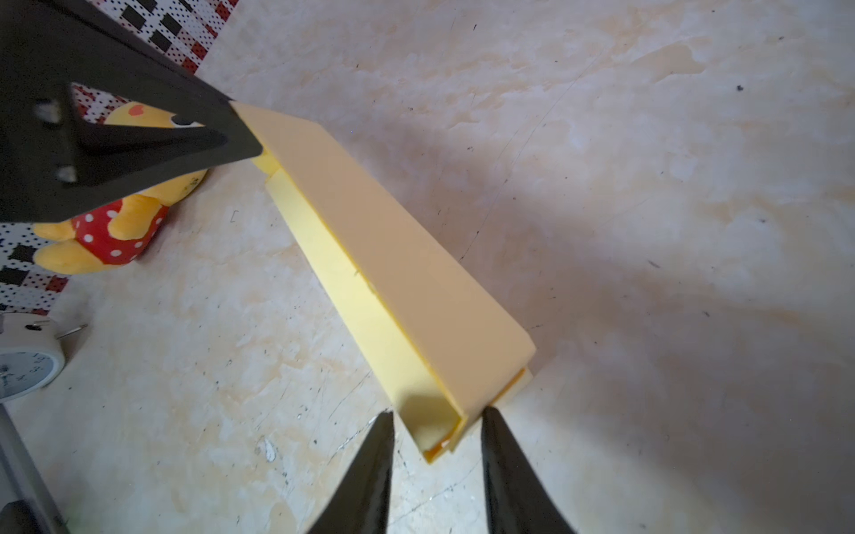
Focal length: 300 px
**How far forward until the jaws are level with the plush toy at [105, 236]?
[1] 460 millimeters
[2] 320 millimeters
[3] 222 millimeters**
3

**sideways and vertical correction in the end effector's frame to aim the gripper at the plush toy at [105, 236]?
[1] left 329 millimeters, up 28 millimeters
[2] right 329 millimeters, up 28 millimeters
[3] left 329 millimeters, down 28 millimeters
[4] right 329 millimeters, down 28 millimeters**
3

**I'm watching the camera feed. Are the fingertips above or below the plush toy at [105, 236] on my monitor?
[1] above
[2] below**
2

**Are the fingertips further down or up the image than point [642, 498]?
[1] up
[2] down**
1

